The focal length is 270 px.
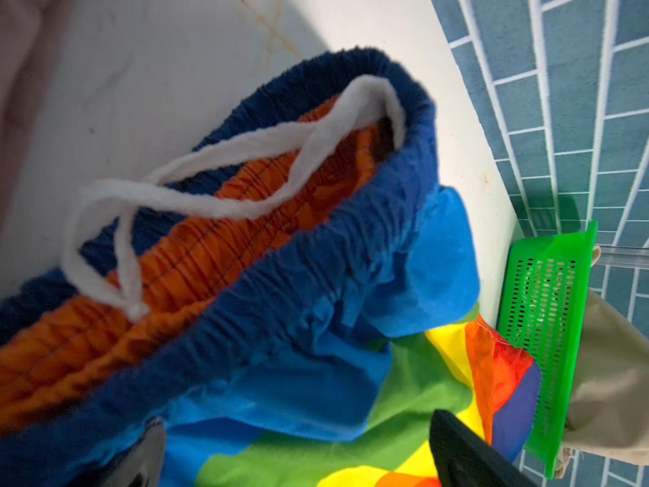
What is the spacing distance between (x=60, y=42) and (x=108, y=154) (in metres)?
0.026

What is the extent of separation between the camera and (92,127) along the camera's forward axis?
0.072 metres

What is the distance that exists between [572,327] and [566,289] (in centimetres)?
5.3

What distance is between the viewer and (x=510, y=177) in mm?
456

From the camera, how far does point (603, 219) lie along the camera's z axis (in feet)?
1.694

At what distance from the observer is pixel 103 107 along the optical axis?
73 millimetres

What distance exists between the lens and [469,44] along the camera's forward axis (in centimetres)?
27.1

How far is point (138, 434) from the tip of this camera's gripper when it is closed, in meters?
0.048

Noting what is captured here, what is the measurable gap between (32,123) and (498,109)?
15.55 inches

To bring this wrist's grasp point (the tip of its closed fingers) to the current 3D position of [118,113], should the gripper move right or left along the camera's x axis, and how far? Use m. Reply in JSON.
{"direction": "left", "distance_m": 0.050}

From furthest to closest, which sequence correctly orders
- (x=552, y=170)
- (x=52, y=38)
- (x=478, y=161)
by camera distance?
(x=552, y=170)
(x=478, y=161)
(x=52, y=38)

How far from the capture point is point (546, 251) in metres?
0.472

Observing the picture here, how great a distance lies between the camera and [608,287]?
66.4cm

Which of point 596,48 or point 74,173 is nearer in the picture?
point 74,173

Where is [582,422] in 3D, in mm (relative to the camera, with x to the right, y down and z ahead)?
(375, 245, 423)

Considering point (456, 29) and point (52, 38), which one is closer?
point (52, 38)

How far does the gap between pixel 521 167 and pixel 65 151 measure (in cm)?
50.8

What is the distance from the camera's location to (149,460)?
6.7 centimetres

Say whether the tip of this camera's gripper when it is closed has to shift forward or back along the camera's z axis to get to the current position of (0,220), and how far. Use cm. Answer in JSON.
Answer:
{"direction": "back", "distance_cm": 3.2}

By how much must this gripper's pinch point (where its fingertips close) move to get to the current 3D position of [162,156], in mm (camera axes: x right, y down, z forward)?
(-43, -84, -4)

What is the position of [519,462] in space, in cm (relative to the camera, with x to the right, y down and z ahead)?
(46.0, 48.6, 66.3)

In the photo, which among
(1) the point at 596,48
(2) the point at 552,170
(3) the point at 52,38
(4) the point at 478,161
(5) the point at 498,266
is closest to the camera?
(3) the point at 52,38

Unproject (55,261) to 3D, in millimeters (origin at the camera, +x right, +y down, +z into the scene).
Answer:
(-73, 4, 67)

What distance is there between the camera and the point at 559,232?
59.4 cm

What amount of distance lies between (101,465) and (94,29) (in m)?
0.106

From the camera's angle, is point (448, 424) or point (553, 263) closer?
point (448, 424)
